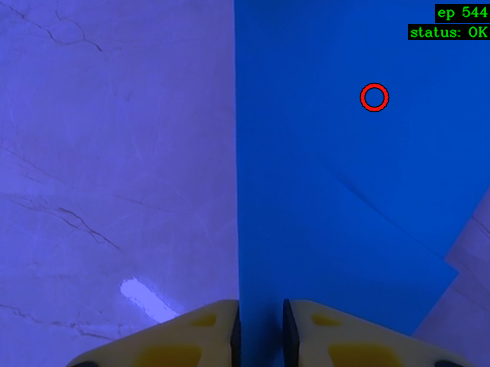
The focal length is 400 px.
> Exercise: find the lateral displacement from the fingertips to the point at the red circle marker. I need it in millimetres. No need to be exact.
34 millimetres to the right.
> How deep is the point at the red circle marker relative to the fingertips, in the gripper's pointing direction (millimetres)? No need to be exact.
51 millimetres.
